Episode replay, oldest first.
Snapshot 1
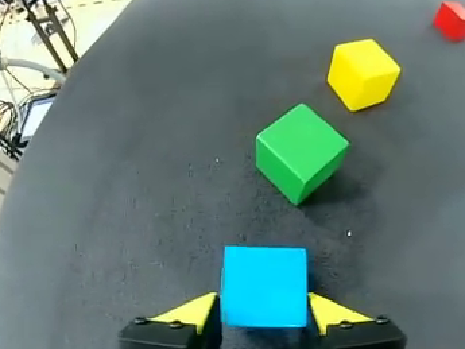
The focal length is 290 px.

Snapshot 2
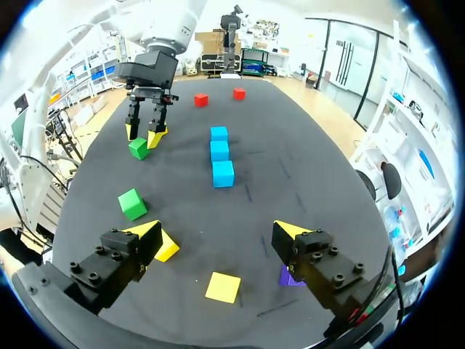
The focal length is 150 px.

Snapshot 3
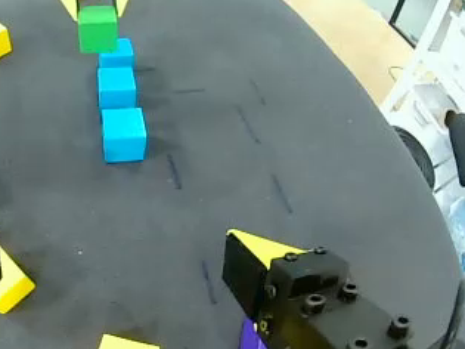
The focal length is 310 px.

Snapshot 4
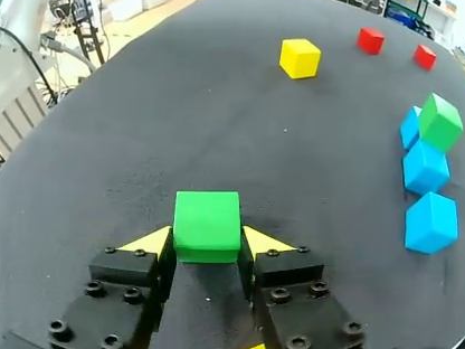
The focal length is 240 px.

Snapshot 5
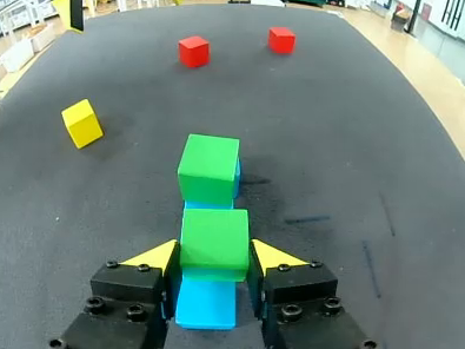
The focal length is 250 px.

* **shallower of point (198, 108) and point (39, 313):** point (39, 313)
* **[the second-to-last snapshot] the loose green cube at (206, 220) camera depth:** 0.11 m
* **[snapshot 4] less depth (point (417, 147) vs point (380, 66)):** point (417, 147)
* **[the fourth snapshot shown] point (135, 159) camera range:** 0.16 m
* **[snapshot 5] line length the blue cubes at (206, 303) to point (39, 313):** 0.13 m
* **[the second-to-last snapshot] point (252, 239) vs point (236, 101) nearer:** point (252, 239)
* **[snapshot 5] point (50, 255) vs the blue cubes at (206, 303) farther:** point (50, 255)
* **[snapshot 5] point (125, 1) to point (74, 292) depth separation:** 1.95 m
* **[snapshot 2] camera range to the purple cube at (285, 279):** 0.13 m
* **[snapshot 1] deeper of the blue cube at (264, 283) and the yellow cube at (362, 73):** the yellow cube
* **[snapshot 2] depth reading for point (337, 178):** 0.26 m
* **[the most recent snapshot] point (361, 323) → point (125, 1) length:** 3.07 m
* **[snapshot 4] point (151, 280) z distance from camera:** 0.07 m
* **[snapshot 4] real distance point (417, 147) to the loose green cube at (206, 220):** 0.17 m
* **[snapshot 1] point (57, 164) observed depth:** 0.16 m
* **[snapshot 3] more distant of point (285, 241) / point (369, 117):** point (369, 117)
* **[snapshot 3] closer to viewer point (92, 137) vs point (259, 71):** point (92, 137)
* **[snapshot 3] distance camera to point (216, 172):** 0.25 m
